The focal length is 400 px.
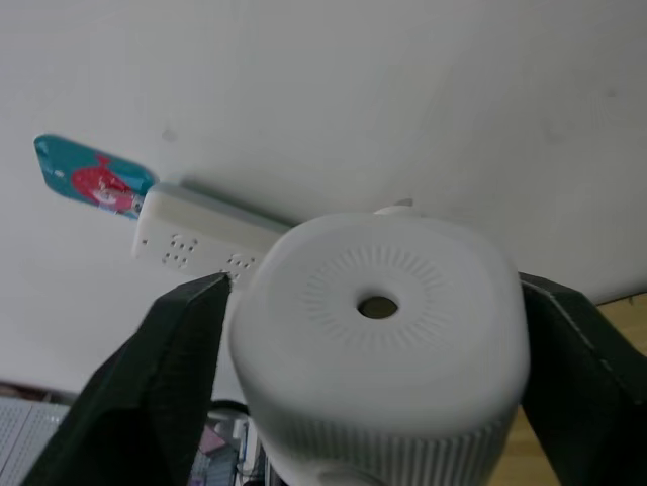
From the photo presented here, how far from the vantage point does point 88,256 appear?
1.169ft

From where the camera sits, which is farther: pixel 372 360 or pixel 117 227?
pixel 117 227

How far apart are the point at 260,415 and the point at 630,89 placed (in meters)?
0.21

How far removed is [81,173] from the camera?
270 millimetres

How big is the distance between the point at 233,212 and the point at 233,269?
0.151 ft

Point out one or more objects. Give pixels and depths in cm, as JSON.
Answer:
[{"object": "heater", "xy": [378, 334], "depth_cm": 7.3}]

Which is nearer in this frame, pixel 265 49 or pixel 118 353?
pixel 118 353

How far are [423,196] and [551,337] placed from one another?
7.28 inches

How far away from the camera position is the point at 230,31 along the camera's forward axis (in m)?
0.18

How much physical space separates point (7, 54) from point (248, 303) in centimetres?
22.4

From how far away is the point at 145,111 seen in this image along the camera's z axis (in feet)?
0.73

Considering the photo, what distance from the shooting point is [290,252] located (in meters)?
0.09

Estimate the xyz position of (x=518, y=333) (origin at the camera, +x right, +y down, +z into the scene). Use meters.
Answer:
(0.035, 0.017, 0.070)

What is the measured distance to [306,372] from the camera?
0.225ft

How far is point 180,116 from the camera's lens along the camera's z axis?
0.22 metres

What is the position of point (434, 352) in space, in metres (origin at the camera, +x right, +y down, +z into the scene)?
(0.019, 0.020, 0.069)

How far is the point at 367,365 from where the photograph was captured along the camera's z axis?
6.9 centimetres
